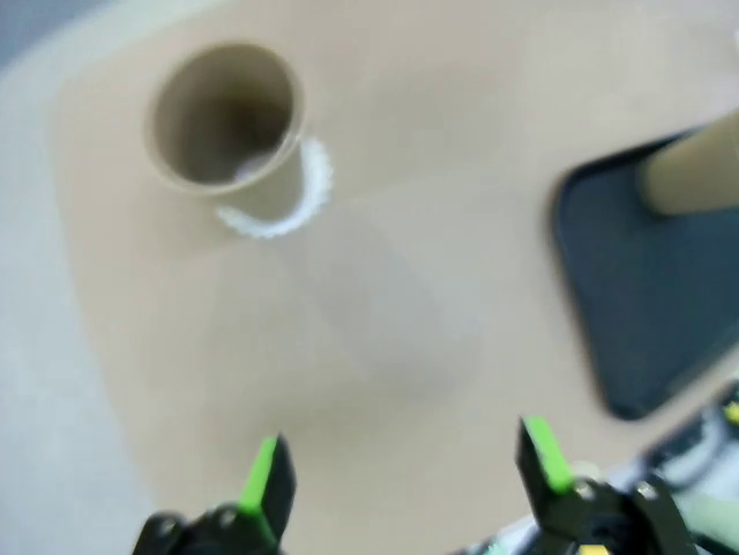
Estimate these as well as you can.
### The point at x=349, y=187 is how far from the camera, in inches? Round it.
about 14 inches

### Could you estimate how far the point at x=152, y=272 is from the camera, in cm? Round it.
about 33 centimeters

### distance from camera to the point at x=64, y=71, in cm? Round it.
about 33 centimeters

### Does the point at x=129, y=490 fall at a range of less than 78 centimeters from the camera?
yes

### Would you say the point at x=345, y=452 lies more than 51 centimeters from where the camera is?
no

